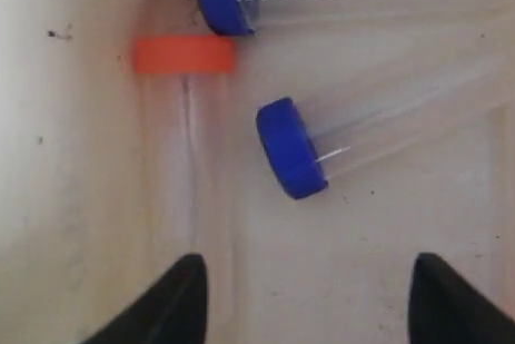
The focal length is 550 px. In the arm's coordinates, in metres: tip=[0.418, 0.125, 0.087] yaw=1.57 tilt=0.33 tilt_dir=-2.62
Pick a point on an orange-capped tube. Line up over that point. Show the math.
Orange-capped tube: pixel (181, 53)
Spot straight below the gripper: (346, 216)
Error right in the picture ≈ -0.058 m
Error up in the picture ≈ 0.058 m
Picture right, in the arm's axes = (cos(yaw), sin(yaw)) = (cos(1.57), sin(1.57)) = (0.001, 1.000)
Picture up, in the arm's axes = (-sin(yaw), cos(yaw)) = (-1.000, 0.001)
Move = error right × picture right + error up × picture up = -0.058 × (0.001, 1.000) + 0.058 × (-1.000, 0.001) = (-0.058, -0.058) m
New position = tip + move = (0.418, 0.125) + (-0.058, -0.058) = (0.360, 0.067) m
Length of the move = √((-0.058)² + (-0.058)²) = 0.082 m
Lined up before moving (within 0.02 m)? 0.082 ≥ 0.02, so no
